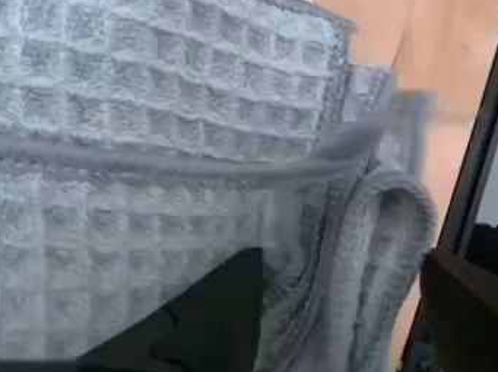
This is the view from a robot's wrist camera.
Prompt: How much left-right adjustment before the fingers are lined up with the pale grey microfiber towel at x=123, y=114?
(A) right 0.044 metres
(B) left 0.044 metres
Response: (B)

